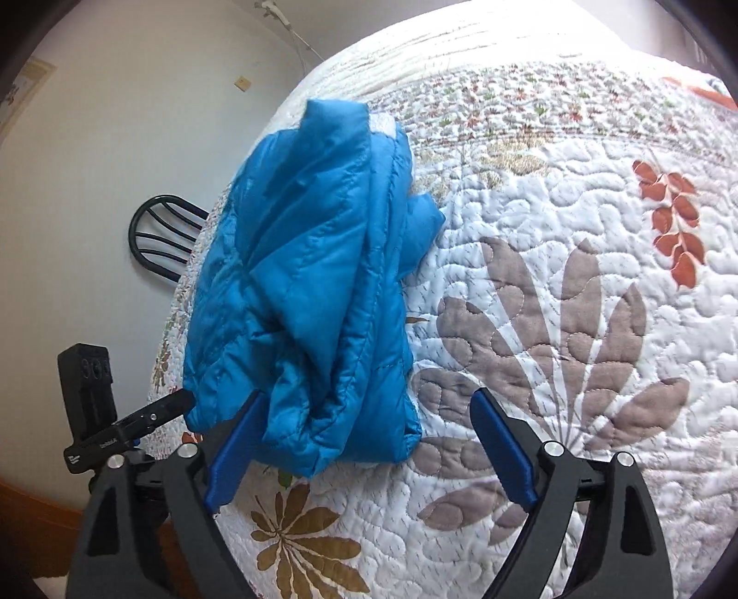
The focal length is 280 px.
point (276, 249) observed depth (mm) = 125
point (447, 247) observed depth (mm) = 182
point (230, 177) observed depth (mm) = 1113
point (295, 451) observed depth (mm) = 112
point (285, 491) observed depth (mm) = 190
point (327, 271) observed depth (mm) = 114
